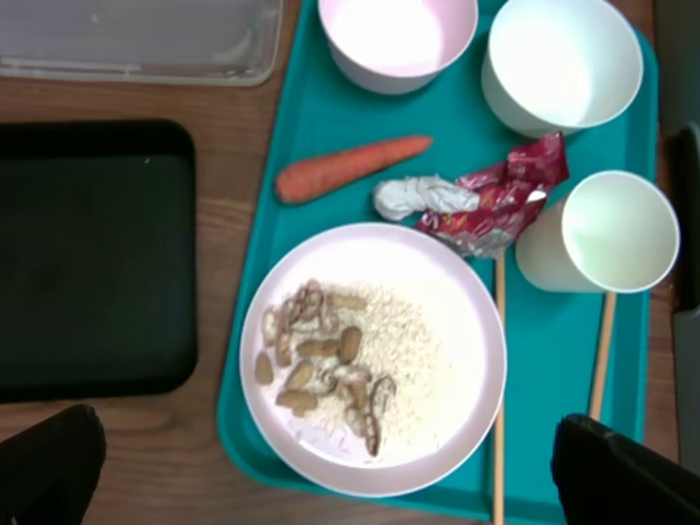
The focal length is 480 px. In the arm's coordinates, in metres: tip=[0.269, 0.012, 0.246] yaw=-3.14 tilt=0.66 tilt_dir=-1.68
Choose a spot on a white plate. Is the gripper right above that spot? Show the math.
White plate: at (388, 255)
Spot straight below the gripper: (297, 380)
Error right in the picture ≈ 0.064 m
Error up in the picture ≈ 0.089 m
Picture right, in the arm's axes = (cos(yaw), sin(yaw)) = (cos(-3.14), sin(-3.14)) = (-1.000, -0.002)
Picture up, in the arm's axes = (-sin(yaw), cos(yaw)) = (0.002, -1.000)
Move = error right × picture right + error up × picture up = 0.064 × (-1.000, -0.002) + 0.089 × (0.002, -1.000) = (-0.064, -0.089) m
New position = tip + move = (0.269, 0.012) + (-0.064, -0.089) = (0.205, -0.077) m
Length of the move = √((-0.064)² + (-0.089)²) = 0.110 m
Lined up (within 0.02 m)? 0.110 ≥ 0.02, so no
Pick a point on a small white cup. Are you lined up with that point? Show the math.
Small white cup: at (598, 245)
Spot straight below the gripper: (297, 380)
Error right in the picture ≈ 0.214 m
Error up in the picture ≈ 0.097 m
Picture right, in the arm's axes = (cos(yaw), sin(yaw)) = (cos(-3.14), sin(-3.14)) = (-1.000, -0.002)
Picture up, in the arm's axes = (-sin(yaw), cos(yaw)) = (0.002, -1.000)
Move = error right × picture right + error up × picture up = 0.214 × (-1.000, -0.002) + 0.097 × (0.002, -1.000) = (-0.214, -0.097) m
New position = tip + move = (0.269, 0.012) + (-0.214, -0.097) = (0.055, -0.085) m
Length of the move = √((-0.214)² + (-0.097)²) = 0.235 m
Lined up (within 0.02 m)? 0.235 ≥ 0.02, so no
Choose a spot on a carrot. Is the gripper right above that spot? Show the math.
Carrot: at (317, 175)
Spot straight below the gripper: (297, 380)
Error right in the picture ≈ 0.010 m
Error up in the picture ≈ 0.143 m
Picture right, in the arm's axes = (cos(yaw), sin(yaw)) = (cos(-3.14), sin(-3.14)) = (-1.000, -0.002)
Picture up, in the arm's axes = (-sin(yaw), cos(yaw)) = (0.002, -1.000)
Move = error right × picture right + error up × picture up = 0.010 × (-1.000, -0.002) + 0.143 × (0.002, -1.000) = (-0.010, -0.143) m
New position = tip + move = (0.269, 0.012) + (-0.010, -0.143) = (0.259, -0.131) m
Length of the move = √((-0.010)² + (-0.143)²) = 0.143 m
Lined up (within 0.02 m)? 0.143 ≥ 0.02, so no
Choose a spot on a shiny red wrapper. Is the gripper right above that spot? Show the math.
Shiny red wrapper: at (514, 184)
Spot straight below the gripper: (297, 380)
Error right in the picture ≈ 0.159 m
Error up in the picture ≈ 0.145 m
Picture right, in the arm's axes = (cos(yaw), sin(yaw)) = (cos(-3.14), sin(-3.14)) = (-1.000, -0.002)
Picture up, in the arm's axes = (-sin(yaw), cos(yaw)) = (0.002, -1.000)
Move = error right × picture right + error up × picture up = 0.159 × (-1.000, -0.002) + 0.145 × (0.002, -1.000) = (-0.159, -0.145) m
New position = tip + move = (0.269, 0.012) + (-0.159, -0.145) = (0.110, -0.133) m
Length of the move = √((-0.159)² + (-0.145)²) = 0.215 m
Lined up (within 0.02 m)? 0.215 ≥ 0.02, so no
